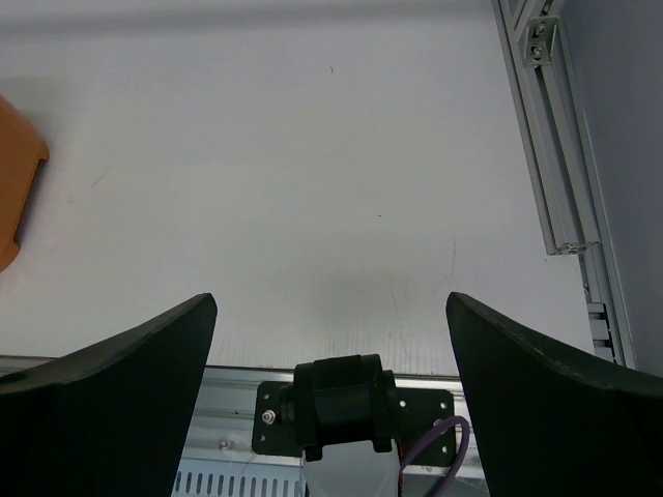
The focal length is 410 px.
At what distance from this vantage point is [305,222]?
0.498 metres

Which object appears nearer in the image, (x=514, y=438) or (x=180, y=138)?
(x=514, y=438)

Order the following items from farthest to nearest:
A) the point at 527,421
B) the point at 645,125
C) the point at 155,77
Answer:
the point at 155,77 → the point at 645,125 → the point at 527,421

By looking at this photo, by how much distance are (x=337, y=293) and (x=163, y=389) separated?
1.184 ft

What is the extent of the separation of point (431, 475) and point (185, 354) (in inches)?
13.59

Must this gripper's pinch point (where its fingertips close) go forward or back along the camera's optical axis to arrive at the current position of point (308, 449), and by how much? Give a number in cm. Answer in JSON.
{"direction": "forward", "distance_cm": 11.9}

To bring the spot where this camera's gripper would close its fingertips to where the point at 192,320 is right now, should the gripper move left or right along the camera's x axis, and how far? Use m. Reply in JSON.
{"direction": "left", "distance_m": 0.043}

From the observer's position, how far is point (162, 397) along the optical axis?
10.5 centimetres

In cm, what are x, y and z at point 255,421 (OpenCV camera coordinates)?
(-7.9, 17.2, 41.1)

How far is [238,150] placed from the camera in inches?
21.47

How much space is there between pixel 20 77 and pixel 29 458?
0.788 m

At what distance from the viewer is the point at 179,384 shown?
0.116 m

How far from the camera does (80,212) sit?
0.532 meters

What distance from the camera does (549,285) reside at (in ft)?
1.467

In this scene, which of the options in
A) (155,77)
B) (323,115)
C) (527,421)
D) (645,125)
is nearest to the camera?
(527,421)

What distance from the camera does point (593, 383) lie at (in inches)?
2.69

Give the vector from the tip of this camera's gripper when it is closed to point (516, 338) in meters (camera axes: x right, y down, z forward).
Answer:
(0.046, 0.003, -0.052)

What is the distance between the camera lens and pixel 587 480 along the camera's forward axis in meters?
0.070

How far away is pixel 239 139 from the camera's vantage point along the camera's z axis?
551 mm

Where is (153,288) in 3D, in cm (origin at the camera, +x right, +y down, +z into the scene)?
(-21.5, 4.2, 48.4)

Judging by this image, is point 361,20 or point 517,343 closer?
point 517,343

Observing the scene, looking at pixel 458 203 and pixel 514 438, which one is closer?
pixel 514 438

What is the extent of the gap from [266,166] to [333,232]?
0.433ft

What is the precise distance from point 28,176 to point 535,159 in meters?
0.644

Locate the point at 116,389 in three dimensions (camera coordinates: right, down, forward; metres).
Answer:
(-0.045, 0.029, 0.084)

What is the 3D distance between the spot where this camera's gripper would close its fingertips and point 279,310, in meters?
0.321

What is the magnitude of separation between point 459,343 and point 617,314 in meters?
0.402
